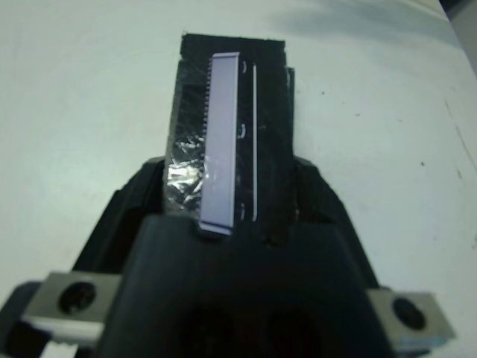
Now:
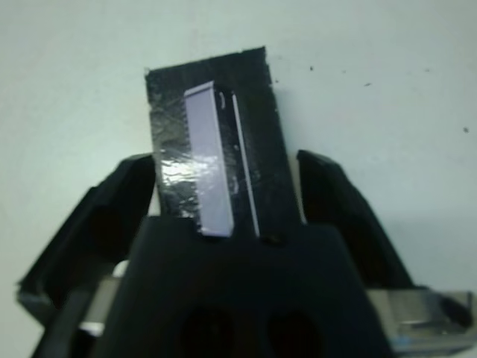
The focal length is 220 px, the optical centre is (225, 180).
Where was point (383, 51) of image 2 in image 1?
[370, 102]
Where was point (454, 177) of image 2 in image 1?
[411, 193]
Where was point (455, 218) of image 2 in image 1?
[409, 222]
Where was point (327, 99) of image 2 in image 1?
[328, 117]
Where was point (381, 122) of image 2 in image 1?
[363, 142]
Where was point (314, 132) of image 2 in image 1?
[316, 133]
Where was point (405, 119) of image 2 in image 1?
[380, 146]
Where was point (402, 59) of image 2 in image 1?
[383, 111]
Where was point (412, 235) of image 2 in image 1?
[375, 222]
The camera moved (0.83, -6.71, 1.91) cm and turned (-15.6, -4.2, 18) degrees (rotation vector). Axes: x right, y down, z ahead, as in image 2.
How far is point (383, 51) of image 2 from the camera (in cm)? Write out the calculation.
Match in image 1: (370, 102)
Lens distortion: small
Without the rotation = (370, 102) rotated by (15.6, 4.2, -18) degrees = (375, -39)
Shift in y = -39 - 51 = -90 px
Pixels from centre = -39 - 180 = -219 px
Depth = (focal length × move down - pixels from centre × move ahead) / shift = (220 × (-6.71) - (-219) × 1.91) / (-90) = (-1476.2 - (-418.29)) / (-90) = -1057.91 / (-90) = 11.8 cm
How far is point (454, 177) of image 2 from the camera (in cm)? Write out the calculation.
Match in image 1: (411, 193)
Lens distortion: too large to triangulate
Depth ≈ 10.9 cm
